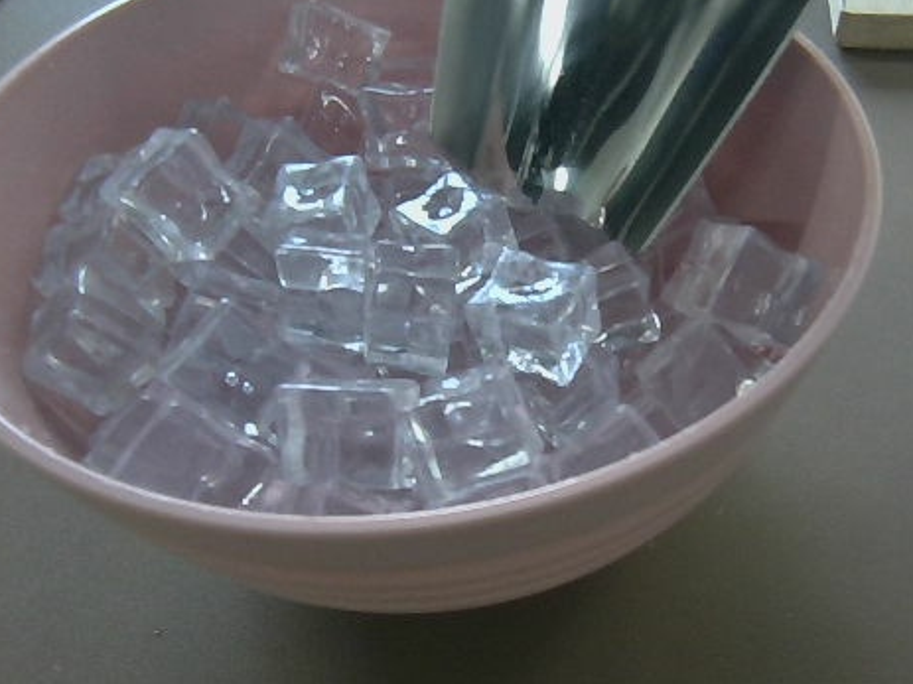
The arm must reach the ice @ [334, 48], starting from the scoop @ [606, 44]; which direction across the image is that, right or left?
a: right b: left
b: left
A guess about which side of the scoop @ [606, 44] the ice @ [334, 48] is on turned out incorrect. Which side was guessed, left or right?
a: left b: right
b: right
